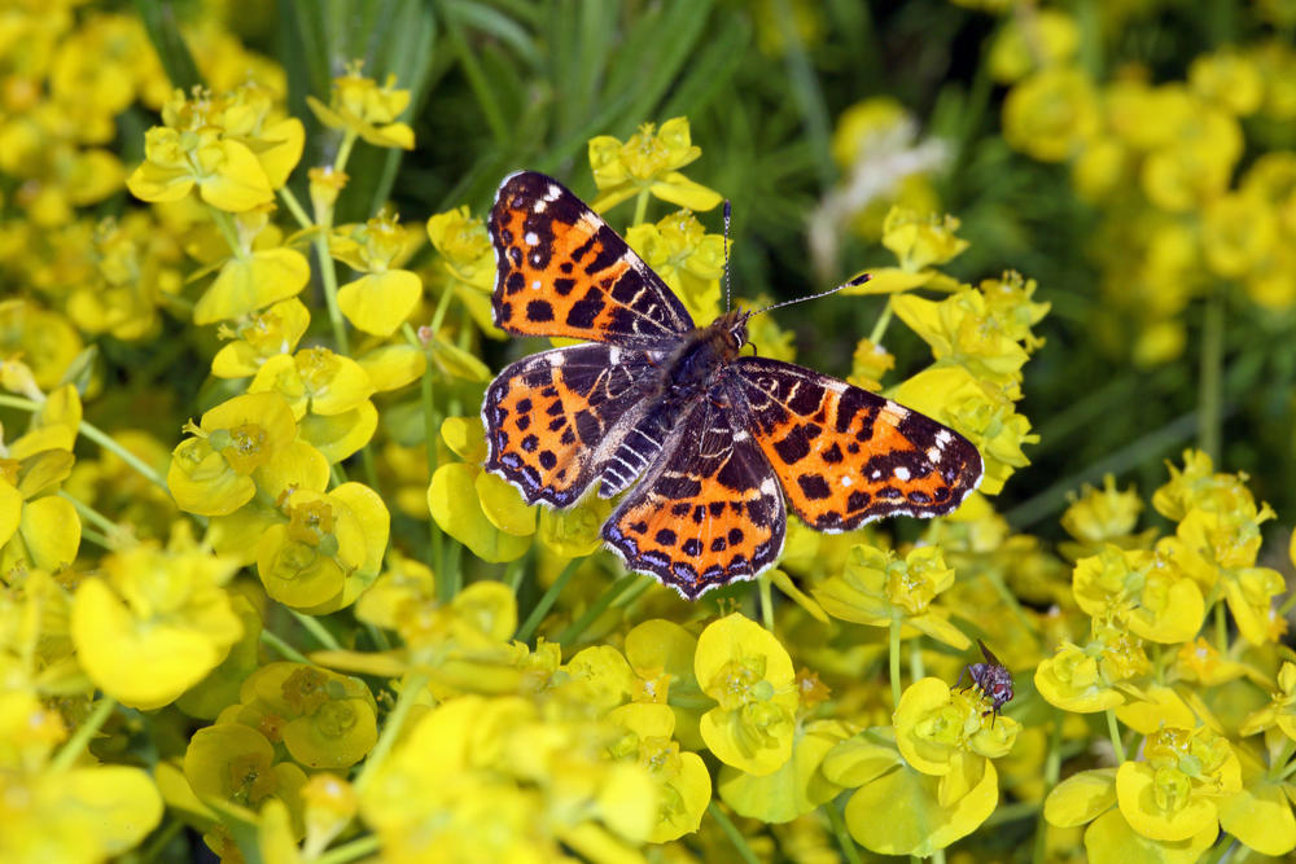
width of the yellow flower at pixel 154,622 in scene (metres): 0.010
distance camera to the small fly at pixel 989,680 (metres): 0.128
